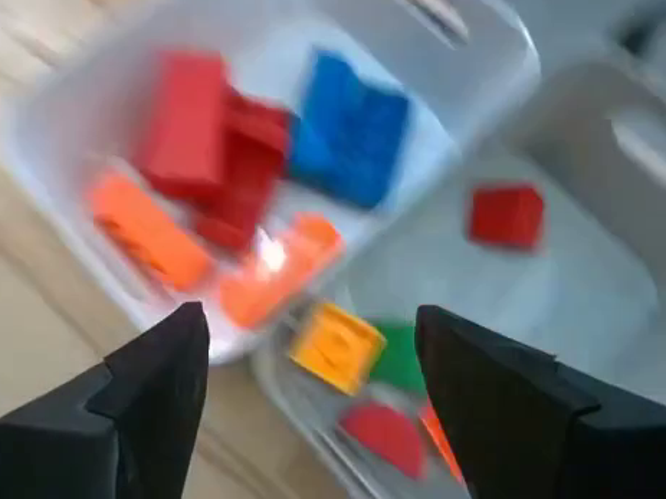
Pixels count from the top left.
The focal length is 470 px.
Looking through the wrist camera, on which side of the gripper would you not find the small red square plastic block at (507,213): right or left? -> left
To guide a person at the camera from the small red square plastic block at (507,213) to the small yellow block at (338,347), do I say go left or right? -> left
